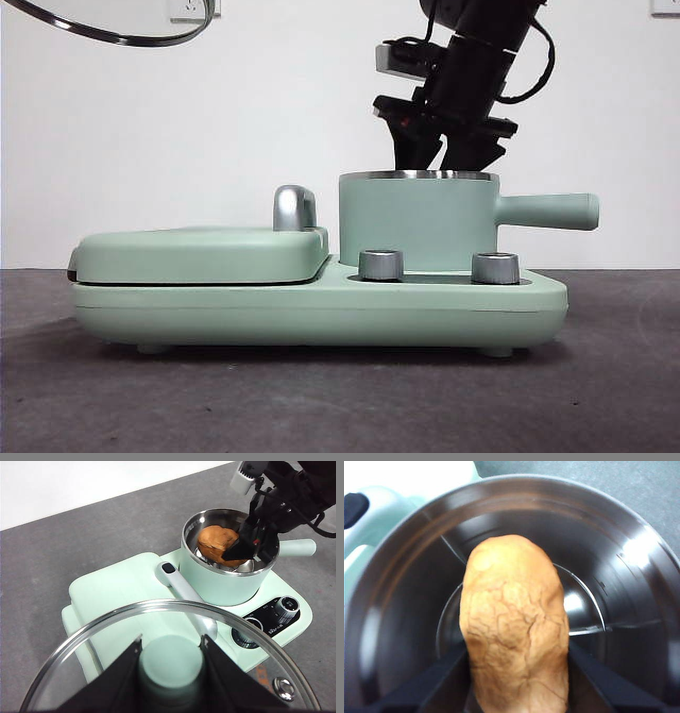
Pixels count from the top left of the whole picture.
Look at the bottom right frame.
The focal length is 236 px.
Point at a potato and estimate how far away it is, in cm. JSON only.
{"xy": [515, 624], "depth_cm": 8.9}
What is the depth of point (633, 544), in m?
0.117
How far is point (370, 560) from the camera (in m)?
0.107
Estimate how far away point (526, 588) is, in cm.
9.1
